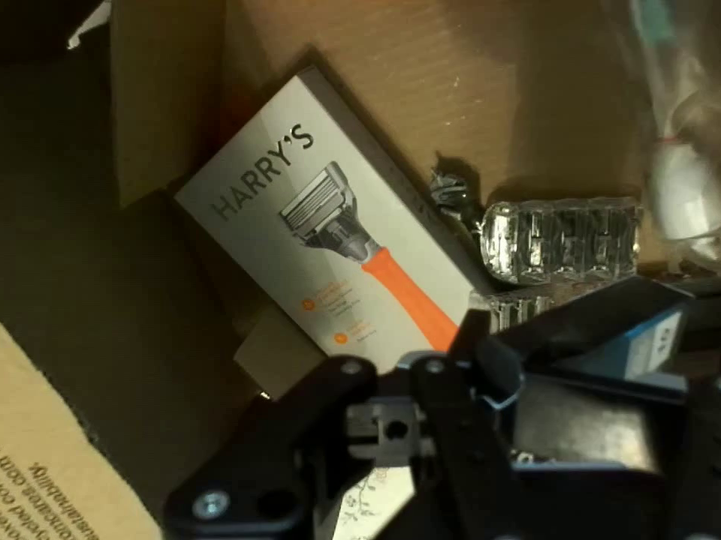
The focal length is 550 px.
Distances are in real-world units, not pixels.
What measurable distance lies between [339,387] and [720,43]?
26.2 cm

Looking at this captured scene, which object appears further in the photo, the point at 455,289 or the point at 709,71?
the point at 455,289

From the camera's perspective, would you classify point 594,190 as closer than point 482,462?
No

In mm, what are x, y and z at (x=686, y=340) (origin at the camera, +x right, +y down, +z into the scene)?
(190, 41, 315)

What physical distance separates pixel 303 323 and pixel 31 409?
202 mm

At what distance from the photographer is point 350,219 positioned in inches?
12.57

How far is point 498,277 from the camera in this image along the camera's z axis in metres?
0.324

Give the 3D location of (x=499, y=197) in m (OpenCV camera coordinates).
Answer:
(0.082, -0.043, 0.322)

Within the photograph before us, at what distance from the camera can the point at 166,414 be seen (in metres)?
0.340

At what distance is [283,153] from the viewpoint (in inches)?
12.21

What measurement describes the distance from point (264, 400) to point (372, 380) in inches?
13.22

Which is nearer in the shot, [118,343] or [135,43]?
[135,43]

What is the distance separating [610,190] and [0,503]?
12.21 inches

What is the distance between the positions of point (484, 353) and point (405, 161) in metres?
0.211

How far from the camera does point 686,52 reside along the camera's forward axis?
26.2 centimetres

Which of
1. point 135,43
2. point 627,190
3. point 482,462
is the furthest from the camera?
point 627,190

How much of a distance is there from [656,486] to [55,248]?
0.293m

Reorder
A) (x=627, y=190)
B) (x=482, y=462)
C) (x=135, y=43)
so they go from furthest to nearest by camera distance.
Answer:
1. (x=627, y=190)
2. (x=135, y=43)
3. (x=482, y=462)

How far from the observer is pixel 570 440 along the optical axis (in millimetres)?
114

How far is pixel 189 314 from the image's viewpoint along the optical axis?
1.256 feet

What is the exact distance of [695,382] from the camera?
117 millimetres

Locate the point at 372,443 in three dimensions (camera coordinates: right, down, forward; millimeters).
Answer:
(3, 38, 119)

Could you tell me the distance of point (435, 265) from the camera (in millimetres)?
320
